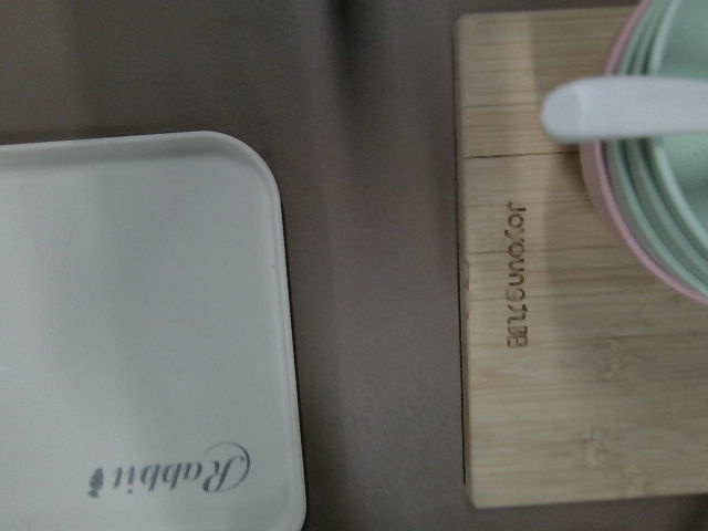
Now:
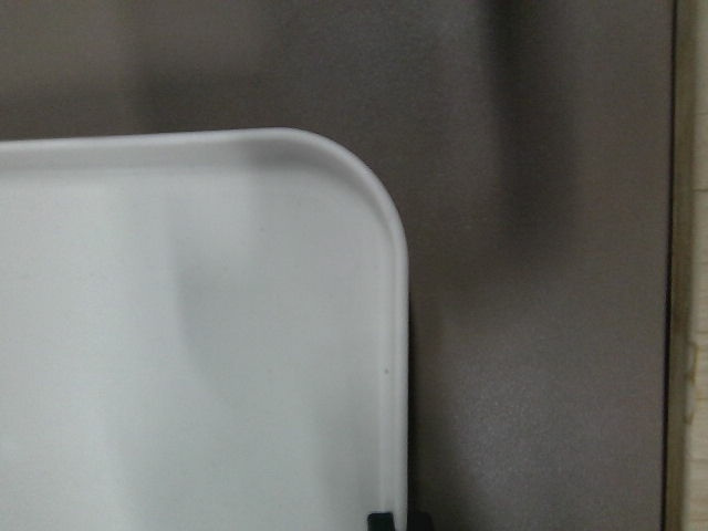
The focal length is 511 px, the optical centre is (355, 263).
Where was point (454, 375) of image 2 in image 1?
[314, 294]
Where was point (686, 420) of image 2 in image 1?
[466, 316]
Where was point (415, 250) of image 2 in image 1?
[285, 201]
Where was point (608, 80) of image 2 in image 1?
[413, 84]
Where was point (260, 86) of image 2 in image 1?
[170, 77]
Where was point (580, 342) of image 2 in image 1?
[401, 267]
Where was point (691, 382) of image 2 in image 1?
[467, 289]
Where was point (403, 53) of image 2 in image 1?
[274, 59]
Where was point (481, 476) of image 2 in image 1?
[335, 370]
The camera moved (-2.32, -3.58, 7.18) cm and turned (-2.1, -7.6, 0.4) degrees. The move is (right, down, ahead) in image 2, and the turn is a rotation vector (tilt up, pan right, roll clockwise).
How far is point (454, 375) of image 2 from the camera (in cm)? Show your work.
In image 1: (314, 294)
Lens distortion: small
Without the rotation = (314, 294) rotated by (2.1, 7.6, -0.4) degrees = (382, 275)
Parallax in y = 275 - 375 = -100 px
Pixels from centre = 275 - 263 = 12 px
Depth = (focal length * move down - pixels from centre * move ahead) / parallax = (511 * (-3.58) - 12 * 7.18) / (-100) = (-1829.38 - 86.16) / (-100) = -1915.54 / (-100) = 19.2 cm
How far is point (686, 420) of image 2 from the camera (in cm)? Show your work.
In image 1: (466, 316)
Lens distortion: small
Without the rotation = (466, 316) rotated by (2.1, 7.6, -0.4) degrees = (539, 298)
Parallax in x = 539 - 686 = -147 px
Pixels from centre = 539 - 355 = 184 px
Depth = (focal length * move right - pixels from centre * move ahead) / parallax = (511 * (-2.32) - 184 * 7.18) / (-147) = (-1185.52 - 1321.12) / (-147) = -2506.64 / (-147) = 17.1 cm
